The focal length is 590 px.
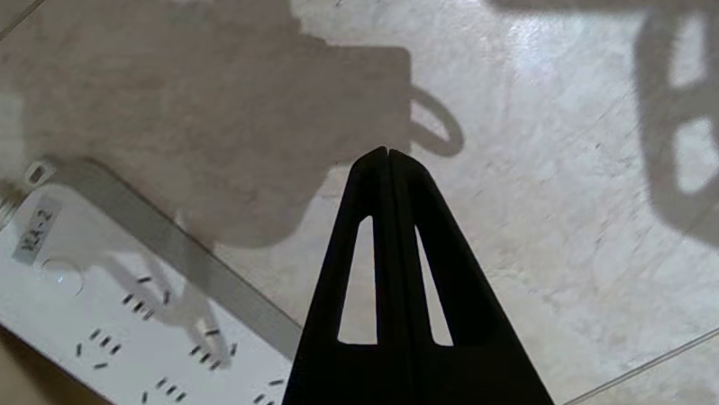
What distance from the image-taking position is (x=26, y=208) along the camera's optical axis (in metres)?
0.275

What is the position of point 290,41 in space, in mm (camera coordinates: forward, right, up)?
(272, -33, 76)

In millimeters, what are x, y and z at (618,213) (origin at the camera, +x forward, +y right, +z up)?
(299, 130, -5)

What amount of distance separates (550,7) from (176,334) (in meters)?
0.240

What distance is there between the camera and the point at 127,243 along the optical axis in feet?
0.923

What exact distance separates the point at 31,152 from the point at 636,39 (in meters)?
0.302

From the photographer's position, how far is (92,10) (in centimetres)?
27.0

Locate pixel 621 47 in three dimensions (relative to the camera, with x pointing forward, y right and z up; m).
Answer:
(0.267, 0.118, 0.070)

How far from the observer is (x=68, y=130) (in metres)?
0.294

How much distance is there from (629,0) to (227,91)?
7.39 inches

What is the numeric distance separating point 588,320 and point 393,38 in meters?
0.186

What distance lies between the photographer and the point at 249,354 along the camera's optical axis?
11.99 inches

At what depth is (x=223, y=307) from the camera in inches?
11.69

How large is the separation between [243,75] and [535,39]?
13.7 centimetres

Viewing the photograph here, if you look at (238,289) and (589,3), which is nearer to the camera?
(589,3)

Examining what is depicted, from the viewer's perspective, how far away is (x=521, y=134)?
285 millimetres

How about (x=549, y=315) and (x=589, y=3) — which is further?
(x=549, y=315)

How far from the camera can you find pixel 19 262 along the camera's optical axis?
0.286 m

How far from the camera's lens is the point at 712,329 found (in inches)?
12.70

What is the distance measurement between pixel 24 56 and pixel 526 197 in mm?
259
